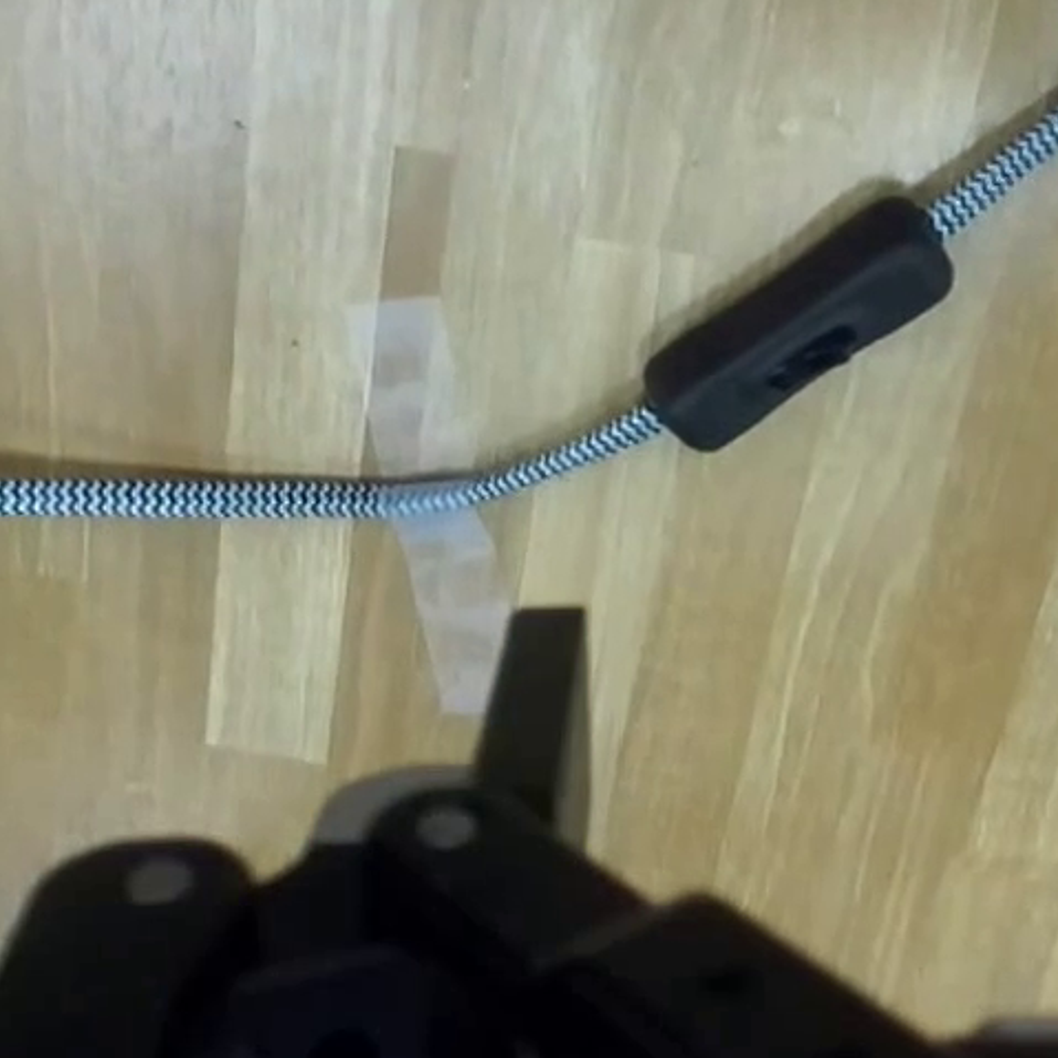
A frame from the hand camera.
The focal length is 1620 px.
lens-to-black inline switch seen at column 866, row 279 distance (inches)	11
